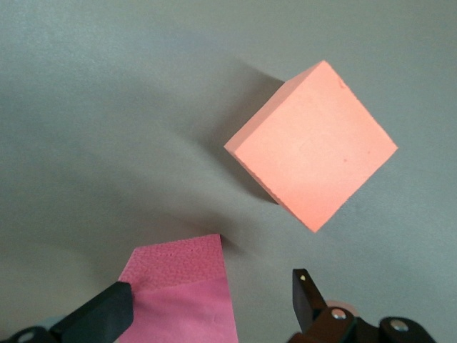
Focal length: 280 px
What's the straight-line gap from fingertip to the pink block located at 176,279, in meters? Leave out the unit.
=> 0.026
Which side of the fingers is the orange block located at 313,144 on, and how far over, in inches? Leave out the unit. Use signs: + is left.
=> -2.0
